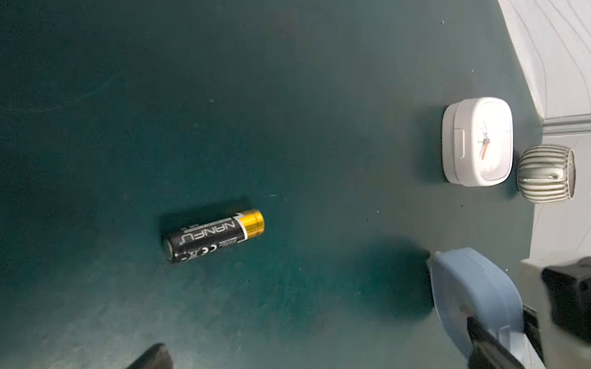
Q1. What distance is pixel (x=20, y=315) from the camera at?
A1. around 11.6 centimeters

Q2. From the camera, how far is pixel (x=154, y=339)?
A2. around 14.5 centimeters

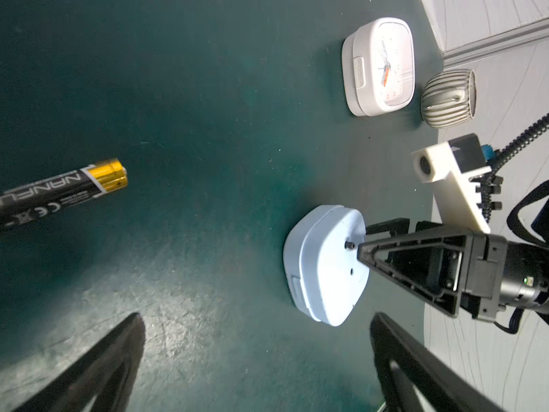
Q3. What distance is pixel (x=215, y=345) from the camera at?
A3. around 16.2 centimeters

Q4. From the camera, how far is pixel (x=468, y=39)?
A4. around 57.5 centimeters

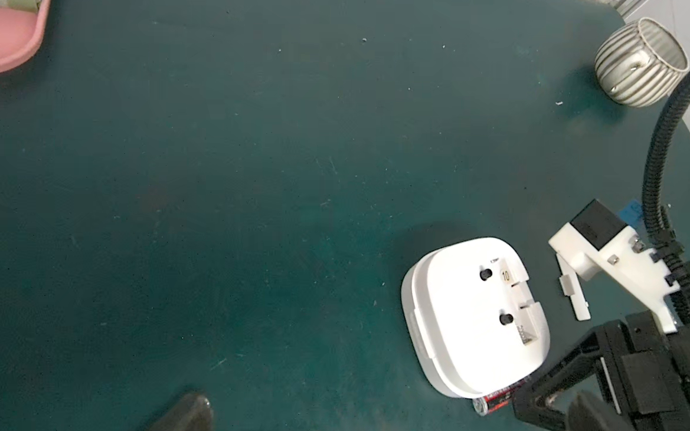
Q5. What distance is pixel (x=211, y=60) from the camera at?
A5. around 29.8 centimeters

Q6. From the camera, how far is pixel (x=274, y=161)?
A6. around 28.2 centimeters

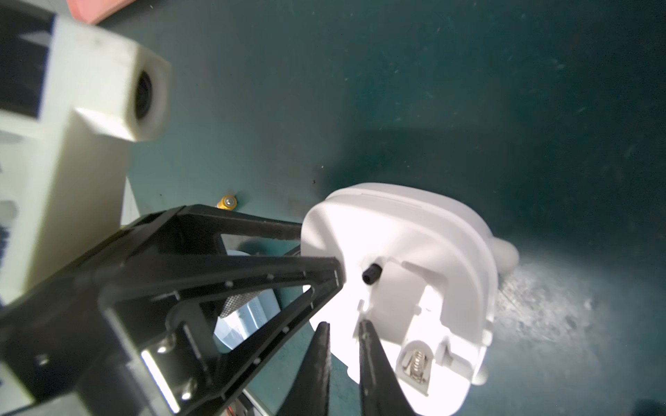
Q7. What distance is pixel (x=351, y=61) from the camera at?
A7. around 12.9 centimeters

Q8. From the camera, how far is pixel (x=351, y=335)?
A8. around 11.1 centimeters

